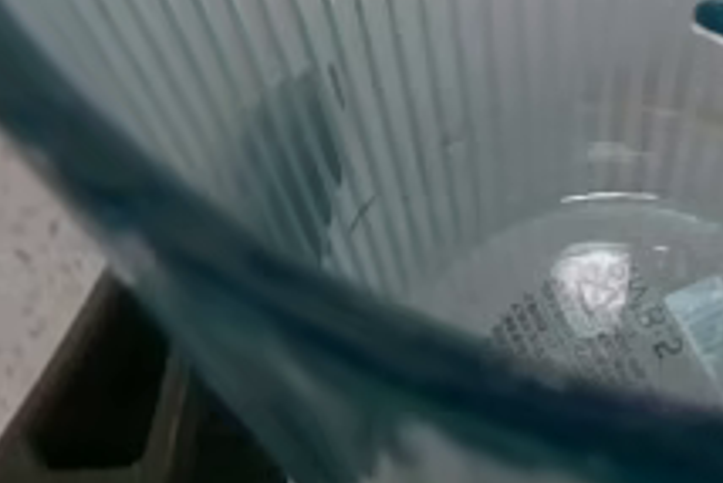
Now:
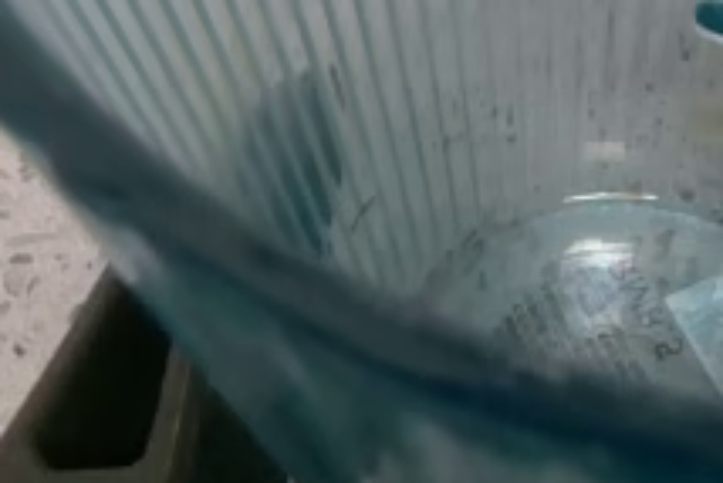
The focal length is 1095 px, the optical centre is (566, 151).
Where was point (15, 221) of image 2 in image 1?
out of view
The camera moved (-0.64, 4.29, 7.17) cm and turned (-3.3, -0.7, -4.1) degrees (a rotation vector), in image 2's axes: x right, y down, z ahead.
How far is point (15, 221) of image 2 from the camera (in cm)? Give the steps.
Same point in image 1: out of view, so can't triangulate
Depth by eye ~ 15.5 cm
